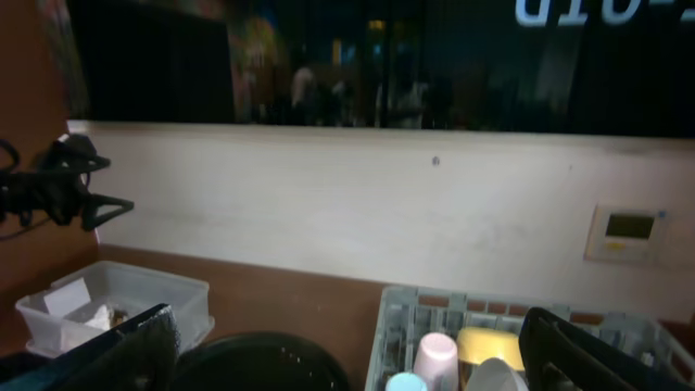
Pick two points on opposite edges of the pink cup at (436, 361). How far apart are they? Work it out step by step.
True size ≈ 6.5 cm
Edges: (415, 361), (457, 361)
Size in pixels = 457 - 415 = 42 px
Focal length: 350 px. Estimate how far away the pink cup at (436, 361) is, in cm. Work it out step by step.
Distance from the camera = focal length · true size / size in pixels = 350 · 6.5 / 42 = 54.2 cm
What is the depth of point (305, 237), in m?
0.949
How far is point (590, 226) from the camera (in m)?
0.760
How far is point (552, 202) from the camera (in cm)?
76.7
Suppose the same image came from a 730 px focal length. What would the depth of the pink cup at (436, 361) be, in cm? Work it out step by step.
Distance from the camera = focal length · true size / size in pixels = 730 · 6.5 / 42 = 113.0 cm
